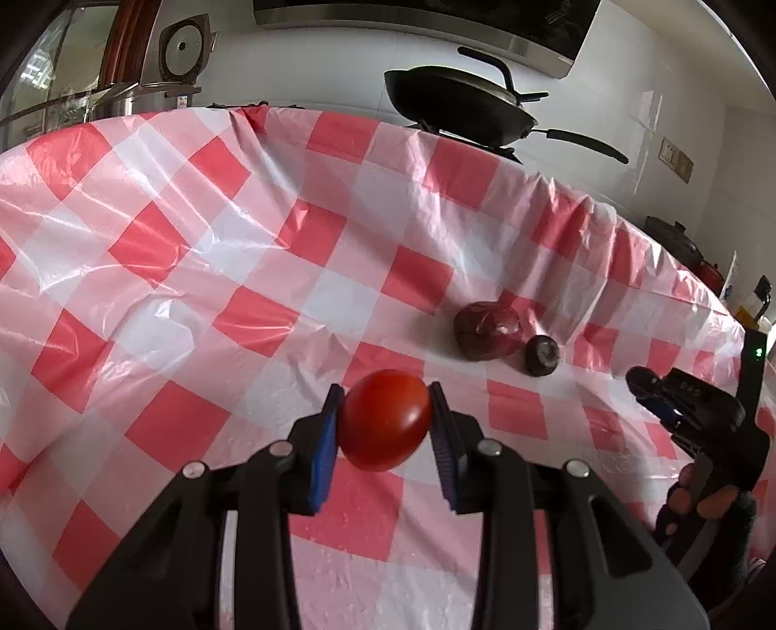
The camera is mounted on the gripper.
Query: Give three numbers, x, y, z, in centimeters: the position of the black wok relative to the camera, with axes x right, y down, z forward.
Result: (12.1, -35.0, 38.2)
